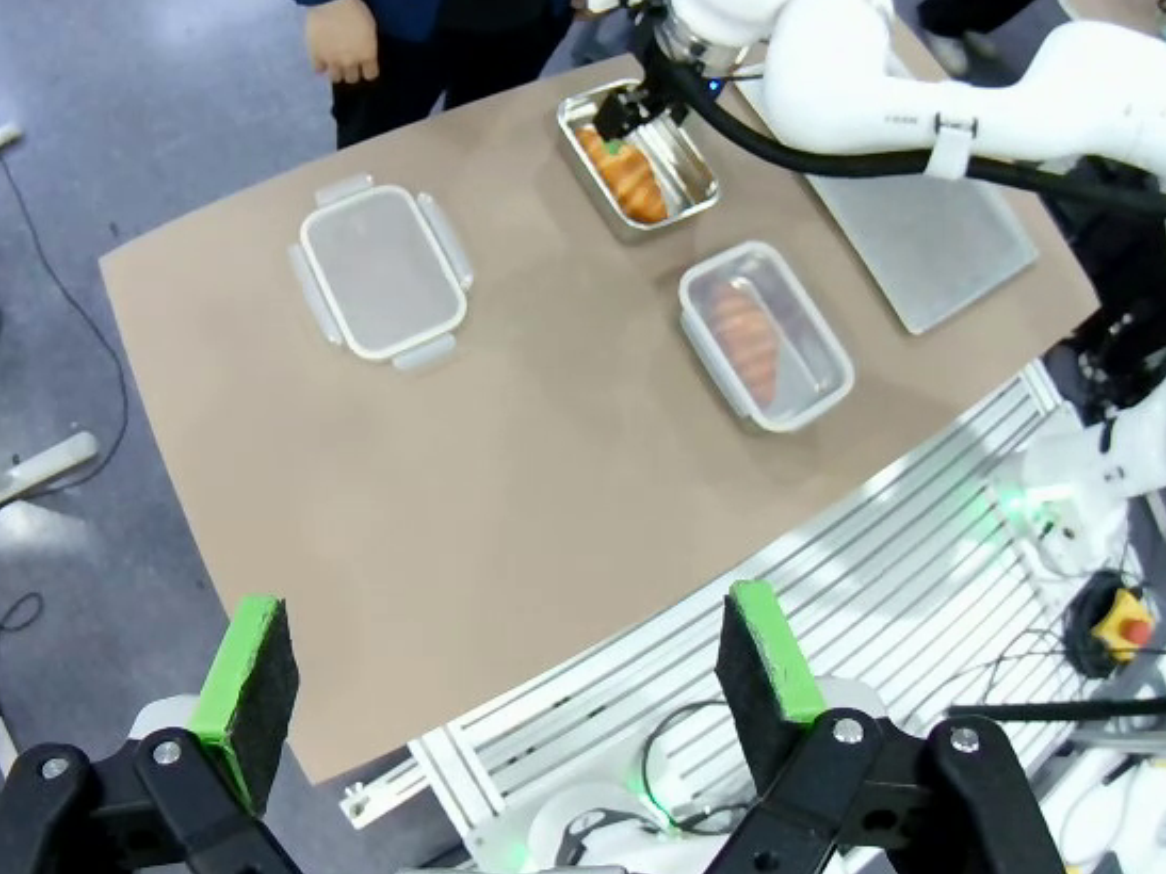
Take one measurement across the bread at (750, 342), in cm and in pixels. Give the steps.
Physical span ≈ 12.3 cm
Endpoints: (716, 287), (776, 383)
Span in pixels = √((776 − 716)² + (383 − 287)²) = 113 px
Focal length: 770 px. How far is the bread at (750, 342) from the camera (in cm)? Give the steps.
Distance = focal length × physical span / span in pixels = 770 × 12.3 / 113 = 83.8 cm
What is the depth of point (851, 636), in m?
0.859
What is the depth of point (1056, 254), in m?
0.913
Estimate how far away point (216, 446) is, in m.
0.723
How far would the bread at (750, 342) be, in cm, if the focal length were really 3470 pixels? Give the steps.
Distance = focal length × physical span / span in pixels = 3470 × 12.3 / 113 = 377.7 cm
